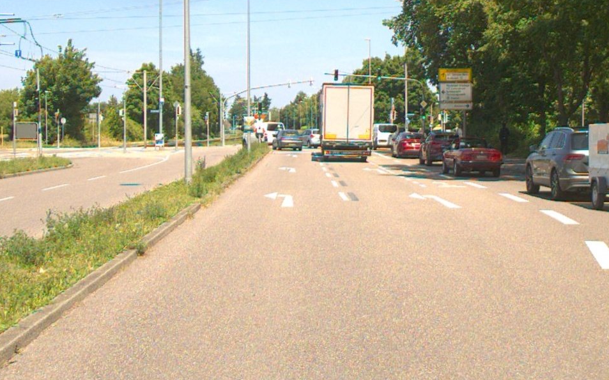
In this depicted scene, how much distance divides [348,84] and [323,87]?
1290mm

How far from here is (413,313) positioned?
8.71 meters

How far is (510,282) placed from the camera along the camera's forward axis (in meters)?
10.4

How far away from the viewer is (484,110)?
221 ft

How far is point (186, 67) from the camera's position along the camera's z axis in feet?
83.8

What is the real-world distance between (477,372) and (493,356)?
0.43 meters

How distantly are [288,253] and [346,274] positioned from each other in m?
2.01

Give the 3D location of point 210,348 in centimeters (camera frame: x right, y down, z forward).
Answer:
(-66, 106, 735)

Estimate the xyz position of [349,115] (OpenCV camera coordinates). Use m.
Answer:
(2.23, -3.52, 50.97)

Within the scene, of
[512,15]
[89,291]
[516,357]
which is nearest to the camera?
[516,357]

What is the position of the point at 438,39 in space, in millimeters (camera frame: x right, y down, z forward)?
(9491, -10175, 72468)

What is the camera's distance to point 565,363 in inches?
273

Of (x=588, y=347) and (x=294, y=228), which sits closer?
(x=588, y=347)

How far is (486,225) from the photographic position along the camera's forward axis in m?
16.7

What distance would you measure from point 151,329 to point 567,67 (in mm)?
46572

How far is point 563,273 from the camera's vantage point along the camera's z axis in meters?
11.2

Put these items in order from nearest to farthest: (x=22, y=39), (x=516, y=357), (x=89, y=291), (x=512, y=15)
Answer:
(x=516, y=357), (x=89, y=291), (x=512, y=15), (x=22, y=39)

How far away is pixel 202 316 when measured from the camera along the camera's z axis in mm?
8575

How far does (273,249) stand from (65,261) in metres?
3.02

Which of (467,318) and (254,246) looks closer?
(467,318)

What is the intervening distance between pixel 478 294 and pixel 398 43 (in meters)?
60.0

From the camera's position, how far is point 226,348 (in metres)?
7.35

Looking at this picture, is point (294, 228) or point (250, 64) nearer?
point (294, 228)
